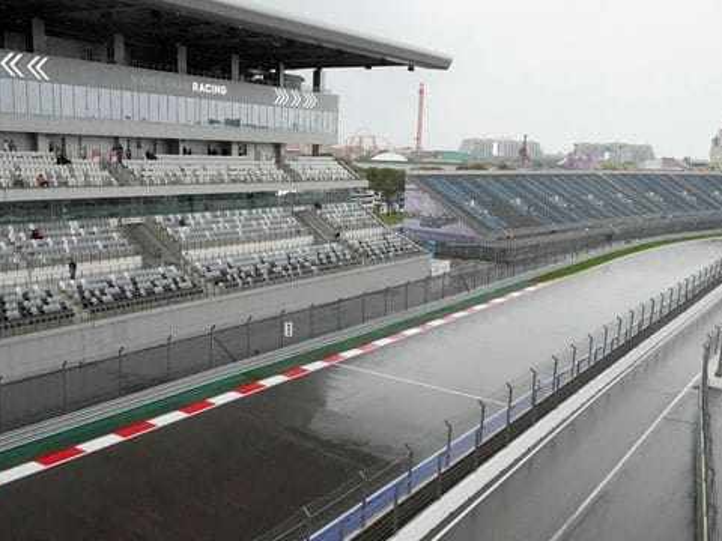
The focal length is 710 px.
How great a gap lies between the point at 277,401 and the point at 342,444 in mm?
3394

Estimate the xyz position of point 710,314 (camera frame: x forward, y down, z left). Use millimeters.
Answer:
(32602, 2066, -16276)

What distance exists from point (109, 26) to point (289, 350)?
1704 cm

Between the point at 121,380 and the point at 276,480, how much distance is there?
274 inches

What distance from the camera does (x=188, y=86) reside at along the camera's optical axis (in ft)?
111

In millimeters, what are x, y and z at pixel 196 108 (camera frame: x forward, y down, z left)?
(34562, -7889, 8031)

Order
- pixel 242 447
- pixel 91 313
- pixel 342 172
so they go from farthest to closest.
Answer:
1. pixel 342 172
2. pixel 91 313
3. pixel 242 447

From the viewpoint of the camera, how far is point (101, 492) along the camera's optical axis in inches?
556

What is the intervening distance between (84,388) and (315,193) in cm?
2300

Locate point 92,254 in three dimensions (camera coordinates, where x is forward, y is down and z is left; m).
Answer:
(26.42, -0.59, 9.99)

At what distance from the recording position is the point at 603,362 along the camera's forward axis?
21.7 meters

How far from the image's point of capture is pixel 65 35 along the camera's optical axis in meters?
32.0

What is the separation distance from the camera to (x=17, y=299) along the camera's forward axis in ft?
70.4

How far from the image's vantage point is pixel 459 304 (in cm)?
3337

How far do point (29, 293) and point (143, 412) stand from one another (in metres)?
6.54

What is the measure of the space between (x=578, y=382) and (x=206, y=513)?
1115cm

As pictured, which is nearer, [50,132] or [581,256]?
[50,132]

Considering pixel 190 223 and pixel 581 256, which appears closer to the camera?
pixel 190 223

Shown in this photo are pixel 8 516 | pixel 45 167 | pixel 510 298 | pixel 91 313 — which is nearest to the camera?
pixel 8 516

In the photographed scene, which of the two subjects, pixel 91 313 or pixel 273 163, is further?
pixel 273 163

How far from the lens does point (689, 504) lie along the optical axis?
14.5m

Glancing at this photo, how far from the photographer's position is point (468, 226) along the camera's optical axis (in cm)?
4974

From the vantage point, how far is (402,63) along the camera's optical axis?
41.0m
